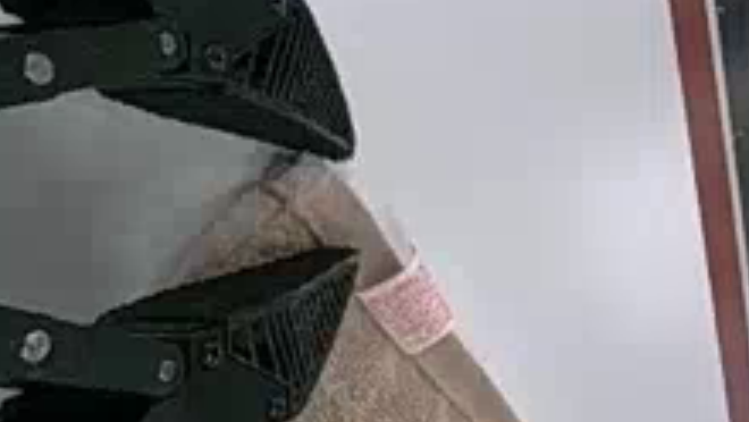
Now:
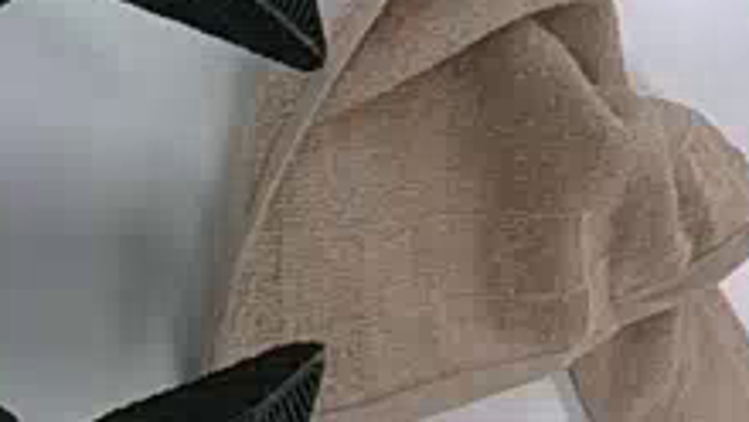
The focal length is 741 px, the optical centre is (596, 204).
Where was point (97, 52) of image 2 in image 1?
out of view
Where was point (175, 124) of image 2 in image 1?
out of view
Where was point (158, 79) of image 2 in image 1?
out of view
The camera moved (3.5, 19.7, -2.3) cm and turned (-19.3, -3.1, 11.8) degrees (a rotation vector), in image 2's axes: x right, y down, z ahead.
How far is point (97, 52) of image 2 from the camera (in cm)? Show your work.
Same point in image 1: out of view, so can't triangulate
Estimated depth ≈ 23.2 cm
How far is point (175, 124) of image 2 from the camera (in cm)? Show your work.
Same point in image 1: out of view, so can't triangulate
Estimated depth ≈ 25.1 cm
